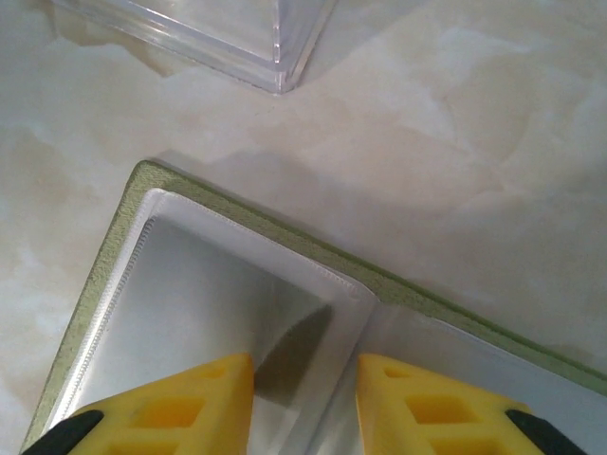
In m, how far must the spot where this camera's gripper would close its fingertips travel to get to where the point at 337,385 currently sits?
0.014

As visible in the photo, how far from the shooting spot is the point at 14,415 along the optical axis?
11.3 cm

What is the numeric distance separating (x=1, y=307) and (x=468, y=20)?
0.155 metres

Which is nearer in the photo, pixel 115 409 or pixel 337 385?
pixel 115 409

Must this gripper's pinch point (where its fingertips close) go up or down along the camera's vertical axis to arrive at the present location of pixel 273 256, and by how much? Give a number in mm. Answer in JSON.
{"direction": "up", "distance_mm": 29}

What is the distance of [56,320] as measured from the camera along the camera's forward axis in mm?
110

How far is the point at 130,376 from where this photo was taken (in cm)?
10.8

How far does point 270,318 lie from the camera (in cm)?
10.3

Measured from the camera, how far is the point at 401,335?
100 millimetres

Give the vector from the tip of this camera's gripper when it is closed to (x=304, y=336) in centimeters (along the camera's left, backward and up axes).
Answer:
(0.0, -0.9, 0.7)

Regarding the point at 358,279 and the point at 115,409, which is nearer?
the point at 115,409

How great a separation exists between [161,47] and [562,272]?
0.122 meters

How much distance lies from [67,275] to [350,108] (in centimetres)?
9.4

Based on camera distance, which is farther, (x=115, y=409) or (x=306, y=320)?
(x=306, y=320)

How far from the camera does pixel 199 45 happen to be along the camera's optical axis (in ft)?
0.330

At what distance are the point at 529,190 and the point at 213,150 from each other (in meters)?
0.084

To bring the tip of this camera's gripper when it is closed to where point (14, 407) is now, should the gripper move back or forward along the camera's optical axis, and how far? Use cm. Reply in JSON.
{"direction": "forward", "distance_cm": 2.0}

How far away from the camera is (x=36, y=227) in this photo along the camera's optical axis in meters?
0.109

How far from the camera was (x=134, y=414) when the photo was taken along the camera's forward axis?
63 millimetres

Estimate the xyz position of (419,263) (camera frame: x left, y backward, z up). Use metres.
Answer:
(-0.031, -0.099, -0.009)

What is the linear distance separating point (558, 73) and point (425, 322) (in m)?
0.072

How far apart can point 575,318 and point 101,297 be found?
0.130m

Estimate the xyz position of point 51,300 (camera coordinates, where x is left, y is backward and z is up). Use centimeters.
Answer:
(7.5, -11.0, -2.1)

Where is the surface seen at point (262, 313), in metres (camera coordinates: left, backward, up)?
(0.011, -0.103, -0.023)

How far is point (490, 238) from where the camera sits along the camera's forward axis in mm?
96
